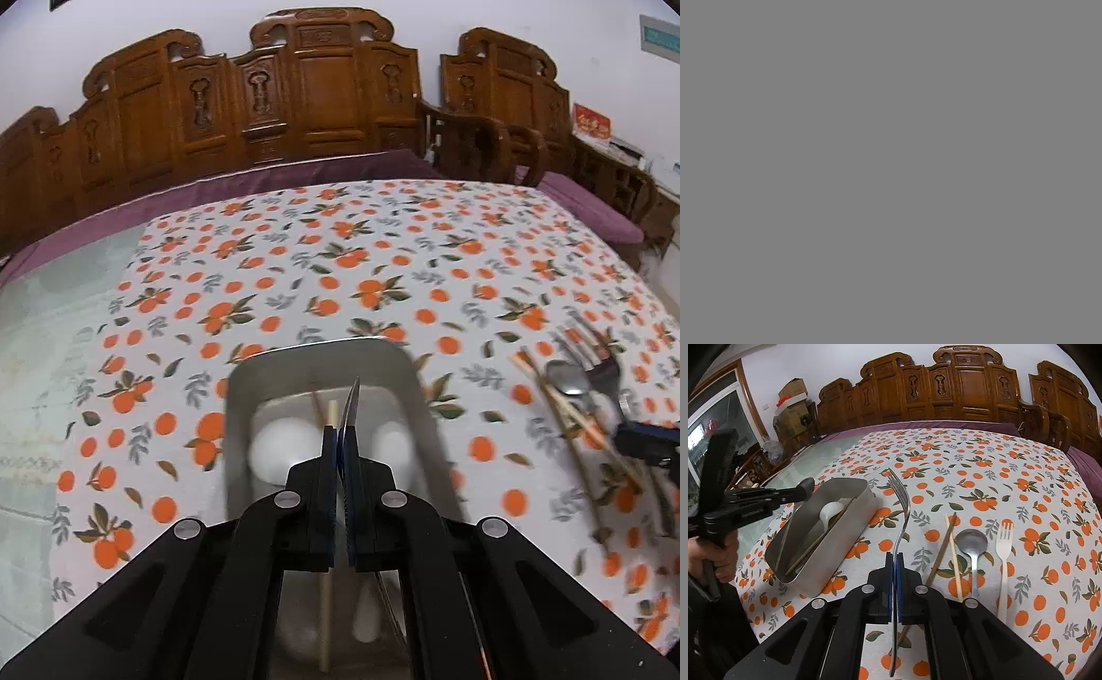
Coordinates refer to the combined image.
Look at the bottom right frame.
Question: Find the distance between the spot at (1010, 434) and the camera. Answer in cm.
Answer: About 63.5 cm.

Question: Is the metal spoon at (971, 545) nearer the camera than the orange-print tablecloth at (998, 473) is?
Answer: Yes.

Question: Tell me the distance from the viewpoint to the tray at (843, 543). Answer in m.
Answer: I'd say 0.221 m.

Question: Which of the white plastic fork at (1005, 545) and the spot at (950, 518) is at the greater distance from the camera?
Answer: The spot at (950, 518) is farther.

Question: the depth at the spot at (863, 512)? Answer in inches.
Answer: Estimated at 9.8 in.

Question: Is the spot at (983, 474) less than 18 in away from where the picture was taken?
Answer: Yes.

